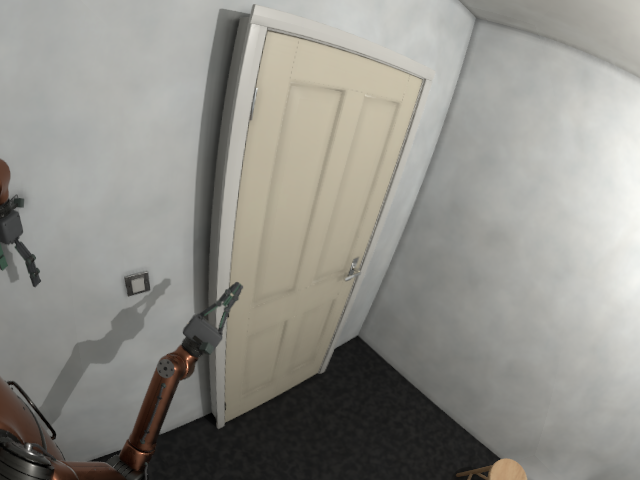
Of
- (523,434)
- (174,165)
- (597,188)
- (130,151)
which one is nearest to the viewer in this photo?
(130,151)

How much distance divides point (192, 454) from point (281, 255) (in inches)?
52.57

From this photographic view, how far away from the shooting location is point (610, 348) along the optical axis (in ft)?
3.763

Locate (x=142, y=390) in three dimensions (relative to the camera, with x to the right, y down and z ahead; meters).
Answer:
(-0.822, 0.697, 1.200)

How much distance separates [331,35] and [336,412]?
6.888 feet

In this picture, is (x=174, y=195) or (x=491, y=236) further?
(x=491, y=236)

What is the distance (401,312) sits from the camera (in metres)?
2.229

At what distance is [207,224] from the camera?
102.1cm

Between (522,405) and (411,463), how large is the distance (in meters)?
0.822

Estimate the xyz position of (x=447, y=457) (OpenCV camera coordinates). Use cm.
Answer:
(88.4, 150.7, 172.2)

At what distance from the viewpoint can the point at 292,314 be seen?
1.490 m

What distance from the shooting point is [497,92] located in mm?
1415

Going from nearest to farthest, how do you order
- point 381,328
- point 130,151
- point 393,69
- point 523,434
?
point 130,151 → point 393,69 → point 523,434 → point 381,328

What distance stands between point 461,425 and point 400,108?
7.273ft

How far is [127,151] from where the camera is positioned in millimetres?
708

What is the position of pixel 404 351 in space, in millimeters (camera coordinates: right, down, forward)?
(645, 851, 2270)

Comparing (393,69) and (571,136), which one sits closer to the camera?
(393,69)

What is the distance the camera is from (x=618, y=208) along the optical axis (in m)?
1.063

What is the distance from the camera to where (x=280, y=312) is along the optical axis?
141.0 centimetres

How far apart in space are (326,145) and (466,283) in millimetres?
1298

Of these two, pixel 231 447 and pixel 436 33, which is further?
pixel 231 447

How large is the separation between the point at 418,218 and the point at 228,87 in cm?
151.4

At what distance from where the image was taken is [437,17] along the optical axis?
3.847ft
